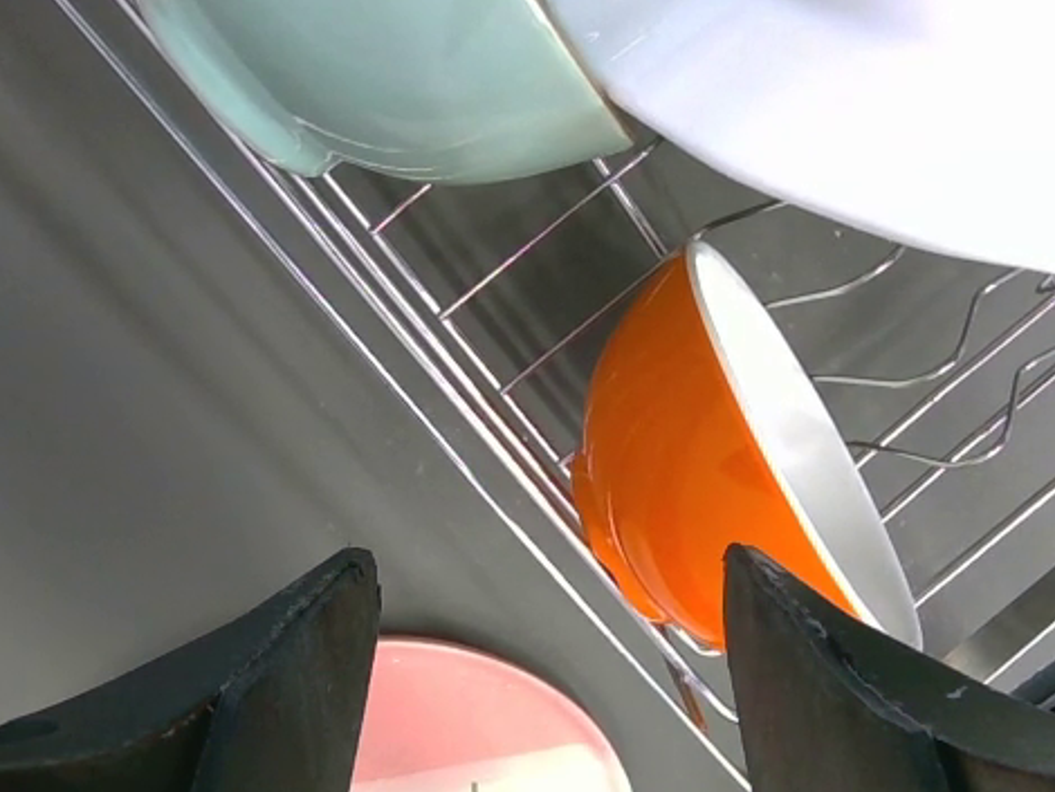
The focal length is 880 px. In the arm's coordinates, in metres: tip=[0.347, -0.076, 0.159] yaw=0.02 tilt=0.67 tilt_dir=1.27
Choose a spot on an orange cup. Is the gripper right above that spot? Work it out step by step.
Orange cup: pixel (712, 454)
Going straight down, the gripper lands at: (448, 419)
Error right in the image ≈ 0.035 m
Error up in the image ≈ 0.015 m, ignoring height (the point only appears below the landing spot because of the viewpoint)
Image right, in the arm's axes = (cos(yaw), sin(yaw)) = (cos(0.02), sin(0.02)) = (1.000, 0.020)
Image up, in the arm's axes = (-sin(yaw), cos(yaw)) = (-0.020, 1.000)
Move = error right × image right + error up × image up = 0.035 × (1.000, 0.020) + 0.015 × (-0.020, 1.000) = (0.035, 0.016) m
New position = tip + move = (0.347, -0.076) + (0.035, 0.016) = (0.382, -0.060) m
Distance to move = √(0.035² + 0.016²) = 0.038 m
Lined up (within 0.02 m)? 0.038 ≥ 0.02, so no
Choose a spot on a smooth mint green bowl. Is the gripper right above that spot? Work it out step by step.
Smooth mint green bowl: pixel (391, 45)
Going straight down, the gripper lands at: (448, 419)
Error right in the image ≈ -0.021 m
Error up in the image ≈ 0.084 m
Image right, in the arm's axes = (cos(yaw), sin(yaw)) = (cos(0.02), sin(0.02)) = (1.000, 0.020)
Image up, in the arm's axes = (-sin(yaw), cos(yaw)) = (-0.020, 1.000)
Move = error right × image right + error up × image up = -0.021 × (1.000, 0.020) + 0.084 × (-0.020, 1.000) = (-0.023, 0.084) m
New position = tip + move = (0.347, -0.076) + (-0.023, 0.084) = (0.324, 0.008) m
Distance to move = √((-0.023)² + 0.084²) = 0.087 m
Lined up (within 0.02 m)? 0.087 ≥ 0.02, so no
